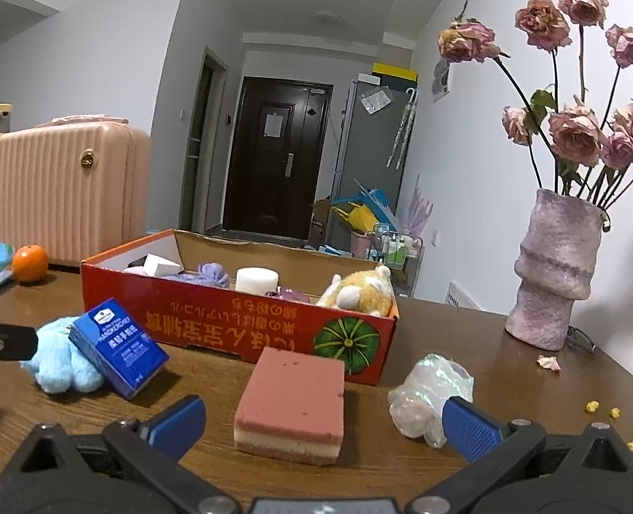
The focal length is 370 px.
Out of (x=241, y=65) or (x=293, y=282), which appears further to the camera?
(x=241, y=65)

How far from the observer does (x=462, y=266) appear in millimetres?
1428

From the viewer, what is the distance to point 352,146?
2957 mm

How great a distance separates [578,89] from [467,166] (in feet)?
2.729

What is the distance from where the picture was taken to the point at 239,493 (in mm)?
183

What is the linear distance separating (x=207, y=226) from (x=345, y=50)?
278.1 centimetres

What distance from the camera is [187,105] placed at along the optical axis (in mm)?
3107

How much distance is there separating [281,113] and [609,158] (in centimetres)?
464.6

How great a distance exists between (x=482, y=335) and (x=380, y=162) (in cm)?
265.8

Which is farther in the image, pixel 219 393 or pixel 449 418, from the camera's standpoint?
pixel 219 393

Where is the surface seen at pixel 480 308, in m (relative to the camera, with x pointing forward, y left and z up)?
(1.186, -0.576, -0.167)

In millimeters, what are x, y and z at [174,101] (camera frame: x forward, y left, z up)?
(2784, 1201, 1372)

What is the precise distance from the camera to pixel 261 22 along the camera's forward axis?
12.209 feet

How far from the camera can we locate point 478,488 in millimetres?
54

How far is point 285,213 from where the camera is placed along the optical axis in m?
4.881

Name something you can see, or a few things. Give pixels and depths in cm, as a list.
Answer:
- sponge [292,405]: 23.3 cm
- red box [246,311]: 32.2 cm

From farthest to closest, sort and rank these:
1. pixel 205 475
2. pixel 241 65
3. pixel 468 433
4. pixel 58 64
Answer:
pixel 241 65 > pixel 58 64 > pixel 205 475 > pixel 468 433

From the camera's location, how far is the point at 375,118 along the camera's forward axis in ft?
9.520
